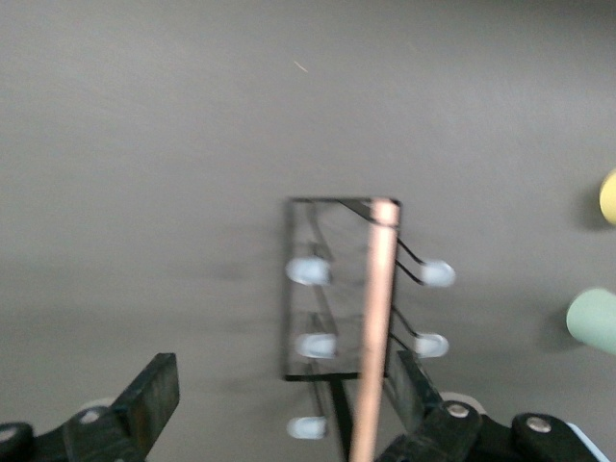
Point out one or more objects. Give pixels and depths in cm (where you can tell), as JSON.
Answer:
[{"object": "holder", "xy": [308, 270]}, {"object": "handle", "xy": [375, 328], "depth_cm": 26.0}]

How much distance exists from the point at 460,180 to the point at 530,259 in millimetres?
142

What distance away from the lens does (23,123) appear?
0.40 meters

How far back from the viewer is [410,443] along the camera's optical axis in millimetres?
85

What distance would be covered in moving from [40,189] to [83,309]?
0.14 metres

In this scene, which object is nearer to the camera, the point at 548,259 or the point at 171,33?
the point at 171,33

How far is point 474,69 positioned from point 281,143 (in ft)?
0.79

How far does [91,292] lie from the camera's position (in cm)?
43.3

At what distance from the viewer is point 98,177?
0.41m

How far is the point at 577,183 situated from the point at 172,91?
0.50 metres

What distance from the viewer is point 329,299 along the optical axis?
0.46 m

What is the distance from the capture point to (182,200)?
1.396 feet

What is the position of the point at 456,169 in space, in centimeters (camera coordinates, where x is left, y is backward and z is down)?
(-17.5, -44.8, -7.9)

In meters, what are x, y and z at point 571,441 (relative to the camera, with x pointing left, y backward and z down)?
(-0.064, -0.091, 0.050)

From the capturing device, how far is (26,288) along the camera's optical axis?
425 millimetres

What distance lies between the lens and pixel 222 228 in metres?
0.43

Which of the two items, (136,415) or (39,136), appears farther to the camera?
(39,136)

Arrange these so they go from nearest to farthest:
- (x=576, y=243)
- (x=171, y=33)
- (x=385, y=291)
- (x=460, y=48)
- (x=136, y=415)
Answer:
(x=136, y=415) < (x=385, y=291) < (x=171, y=33) < (x=460, y=48) < (x=576, y=243)
